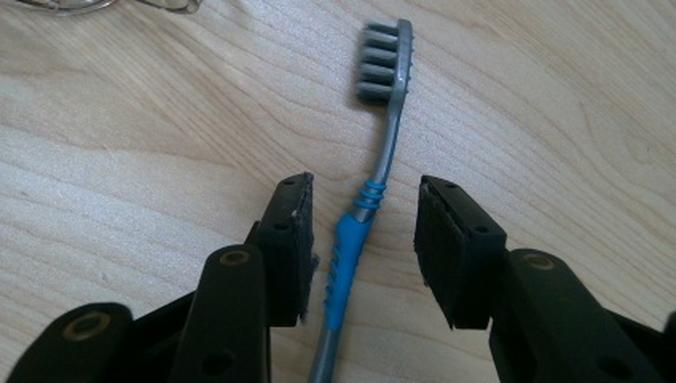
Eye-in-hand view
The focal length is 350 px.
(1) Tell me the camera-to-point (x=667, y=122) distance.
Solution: 0.143 m
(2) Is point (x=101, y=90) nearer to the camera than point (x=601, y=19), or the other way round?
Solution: Point (x=101, y=90)
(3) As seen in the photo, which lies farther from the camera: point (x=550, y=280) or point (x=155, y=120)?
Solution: Point (x=155, y=120)
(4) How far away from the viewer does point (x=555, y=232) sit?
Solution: 0.138 m
